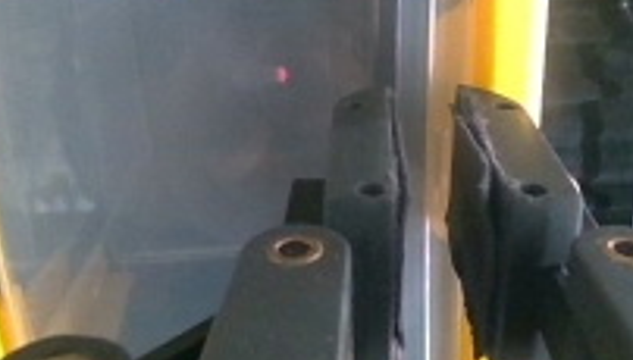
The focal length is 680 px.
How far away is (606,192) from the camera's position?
222.7cm

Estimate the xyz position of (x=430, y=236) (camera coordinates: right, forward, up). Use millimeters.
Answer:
(17, 99, -8)

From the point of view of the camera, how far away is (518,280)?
81 mm

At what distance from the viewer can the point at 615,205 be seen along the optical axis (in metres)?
2.244

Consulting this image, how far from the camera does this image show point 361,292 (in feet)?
0.274

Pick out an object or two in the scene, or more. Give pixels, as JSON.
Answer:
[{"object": "drawer", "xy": [158, 67]}]

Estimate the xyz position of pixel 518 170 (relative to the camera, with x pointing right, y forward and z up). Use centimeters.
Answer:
(2.4, 8.1, 0.1)

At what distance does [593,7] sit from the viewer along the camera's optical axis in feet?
6.629

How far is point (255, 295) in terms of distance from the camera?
6.8 centimetres

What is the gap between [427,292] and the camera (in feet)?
0.331

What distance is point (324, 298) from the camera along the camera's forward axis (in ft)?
0.223
